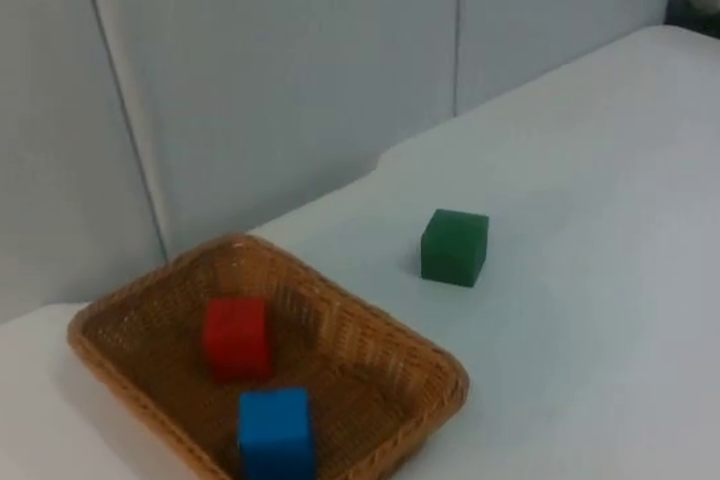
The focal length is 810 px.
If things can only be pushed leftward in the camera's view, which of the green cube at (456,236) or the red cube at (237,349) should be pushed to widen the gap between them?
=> the red cube
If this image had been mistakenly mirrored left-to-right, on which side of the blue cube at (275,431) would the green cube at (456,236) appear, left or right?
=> left
